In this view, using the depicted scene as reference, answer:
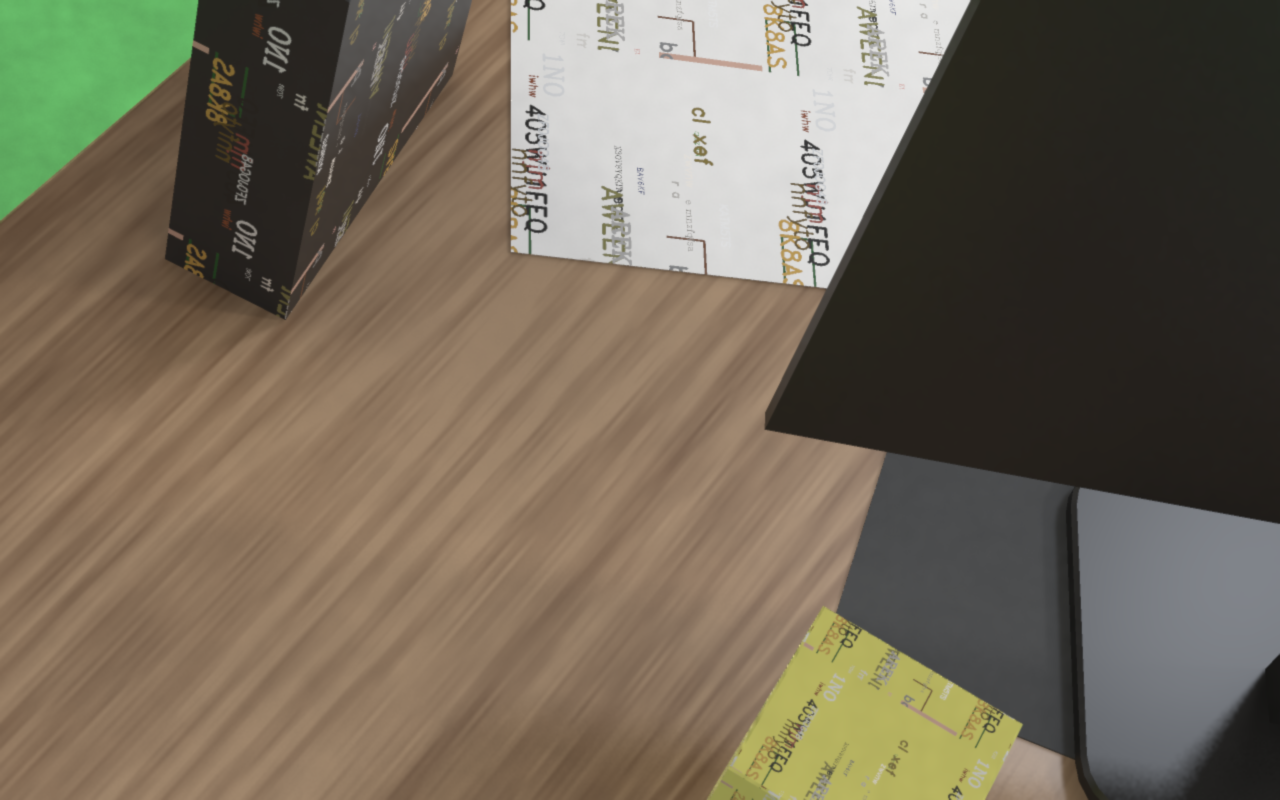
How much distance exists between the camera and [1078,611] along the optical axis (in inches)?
41.80

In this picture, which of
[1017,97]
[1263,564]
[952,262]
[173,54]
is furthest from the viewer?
[173,54]

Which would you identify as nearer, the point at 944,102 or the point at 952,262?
the point at 944,102

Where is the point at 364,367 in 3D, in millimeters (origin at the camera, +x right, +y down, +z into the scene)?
(-114, -13, 1059)

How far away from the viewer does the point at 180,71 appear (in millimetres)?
1121

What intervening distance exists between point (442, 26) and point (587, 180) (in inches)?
4.08

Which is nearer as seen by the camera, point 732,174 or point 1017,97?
point 1017,97

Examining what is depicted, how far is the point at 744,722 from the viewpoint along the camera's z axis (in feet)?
3.31

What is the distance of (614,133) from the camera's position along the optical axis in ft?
3.79

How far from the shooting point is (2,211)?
6.795ft

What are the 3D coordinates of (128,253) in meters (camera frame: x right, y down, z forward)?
(-0.213, -0.061, 1.063)

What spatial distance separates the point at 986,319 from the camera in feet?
2.89

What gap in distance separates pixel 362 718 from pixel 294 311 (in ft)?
0.62

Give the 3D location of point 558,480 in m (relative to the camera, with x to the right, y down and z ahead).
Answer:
(-0.033, 0.033, 1.050)

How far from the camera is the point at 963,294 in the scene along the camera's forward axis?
0.87 metres

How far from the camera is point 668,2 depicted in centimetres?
120.8

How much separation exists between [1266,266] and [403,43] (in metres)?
0.36

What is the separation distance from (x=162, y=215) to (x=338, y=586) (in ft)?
0.62

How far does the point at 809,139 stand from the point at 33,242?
1.170 ft

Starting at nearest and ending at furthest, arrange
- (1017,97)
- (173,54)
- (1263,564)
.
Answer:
(1017,97) → (1263,564) → (173,54)

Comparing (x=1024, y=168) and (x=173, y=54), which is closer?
(x=1024, y=168)

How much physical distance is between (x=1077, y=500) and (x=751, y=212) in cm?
19.6

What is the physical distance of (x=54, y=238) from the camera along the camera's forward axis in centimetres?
105.8
